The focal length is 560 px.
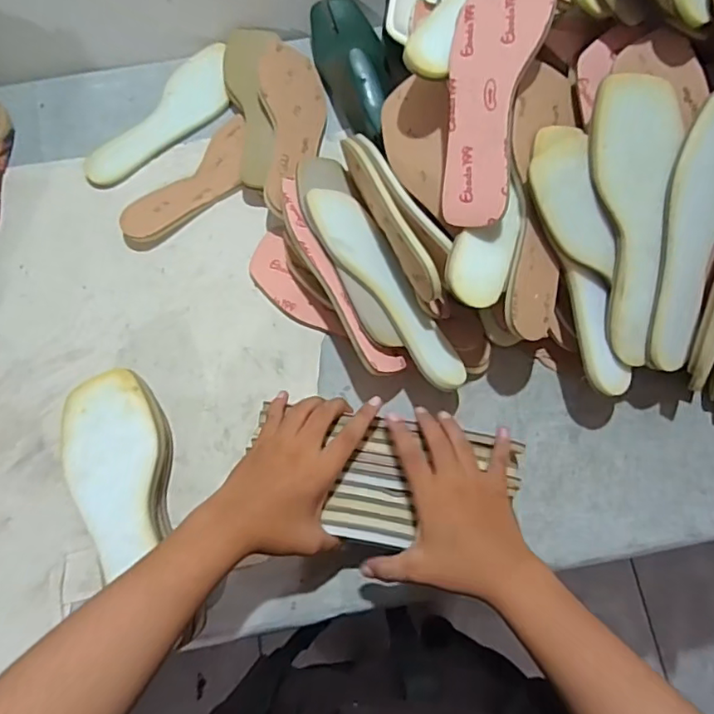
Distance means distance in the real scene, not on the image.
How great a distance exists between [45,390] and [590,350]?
543 mm

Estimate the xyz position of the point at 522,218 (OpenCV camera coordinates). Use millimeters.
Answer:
(146, -121, 481)

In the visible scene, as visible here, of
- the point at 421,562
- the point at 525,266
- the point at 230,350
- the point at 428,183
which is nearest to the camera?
the point at 421,562

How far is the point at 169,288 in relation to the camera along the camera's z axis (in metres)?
0.624

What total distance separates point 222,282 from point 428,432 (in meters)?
0.291

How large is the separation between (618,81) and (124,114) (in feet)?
1.937

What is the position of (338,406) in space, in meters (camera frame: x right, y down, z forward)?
(-0.015, 0.041, 0.477)

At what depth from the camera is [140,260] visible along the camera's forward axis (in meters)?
0.633

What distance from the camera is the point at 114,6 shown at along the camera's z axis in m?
0.624

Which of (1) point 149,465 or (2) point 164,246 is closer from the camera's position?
(1) point 149,465

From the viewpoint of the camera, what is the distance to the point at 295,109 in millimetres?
635

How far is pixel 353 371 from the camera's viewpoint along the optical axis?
588mm

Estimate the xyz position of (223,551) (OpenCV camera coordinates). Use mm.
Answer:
(-90, 133, 396)

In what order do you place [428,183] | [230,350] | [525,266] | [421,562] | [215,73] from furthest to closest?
[215,73] → [230,350] → [428,183] → [525,266] → [421,562]

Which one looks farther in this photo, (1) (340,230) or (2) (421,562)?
(1) (340,230)

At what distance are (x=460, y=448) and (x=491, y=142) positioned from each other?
0.254m

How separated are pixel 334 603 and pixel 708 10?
22.78 inches

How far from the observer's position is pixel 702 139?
43.5 cm

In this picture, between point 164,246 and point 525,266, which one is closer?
point 525,266

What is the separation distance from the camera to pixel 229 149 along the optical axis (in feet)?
2.167

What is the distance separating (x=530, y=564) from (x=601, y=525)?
0.475 feet

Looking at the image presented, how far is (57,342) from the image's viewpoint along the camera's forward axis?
0.615m

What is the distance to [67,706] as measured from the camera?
0.316 m
